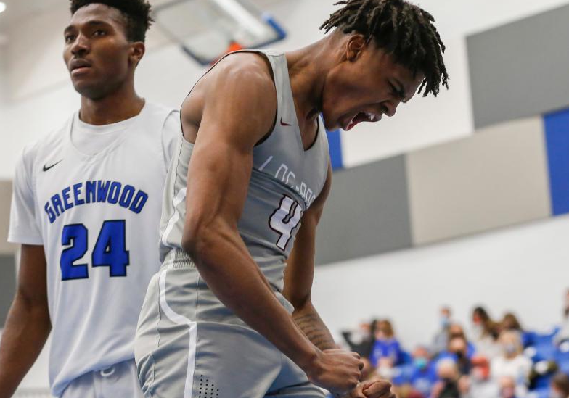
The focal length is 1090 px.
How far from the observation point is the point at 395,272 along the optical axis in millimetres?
14765

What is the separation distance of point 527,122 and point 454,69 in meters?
1.34

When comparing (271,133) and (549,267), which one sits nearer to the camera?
(271,133)

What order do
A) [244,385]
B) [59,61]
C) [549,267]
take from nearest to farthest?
[244,385], [549,267], [59,61]

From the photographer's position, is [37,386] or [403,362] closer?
[403,362]

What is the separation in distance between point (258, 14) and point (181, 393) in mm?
12403

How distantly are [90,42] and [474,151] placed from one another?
11.1 meters

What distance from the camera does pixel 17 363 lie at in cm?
352

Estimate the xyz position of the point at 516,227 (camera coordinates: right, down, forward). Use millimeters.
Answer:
(2907, 355, 13604)

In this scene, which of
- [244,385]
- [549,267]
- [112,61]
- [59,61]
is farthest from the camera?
[59,61]

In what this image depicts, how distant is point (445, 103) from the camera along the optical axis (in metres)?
14.5

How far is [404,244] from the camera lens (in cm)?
1471

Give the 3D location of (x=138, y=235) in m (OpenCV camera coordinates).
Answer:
(-0.45, 0.11, 3.31)

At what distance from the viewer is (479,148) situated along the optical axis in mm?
14087

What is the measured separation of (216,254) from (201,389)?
0.32 meters

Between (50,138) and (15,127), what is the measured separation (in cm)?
1681

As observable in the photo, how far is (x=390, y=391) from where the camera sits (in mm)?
2764

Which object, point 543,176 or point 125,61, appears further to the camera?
point 543,176

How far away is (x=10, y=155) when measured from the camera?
19904 mm

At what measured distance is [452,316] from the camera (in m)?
14.1

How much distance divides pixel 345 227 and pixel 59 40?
682 centimetres

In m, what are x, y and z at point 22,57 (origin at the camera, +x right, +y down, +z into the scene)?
(-4.74, -2.56, 19.71)

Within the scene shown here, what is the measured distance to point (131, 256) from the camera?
330 cm
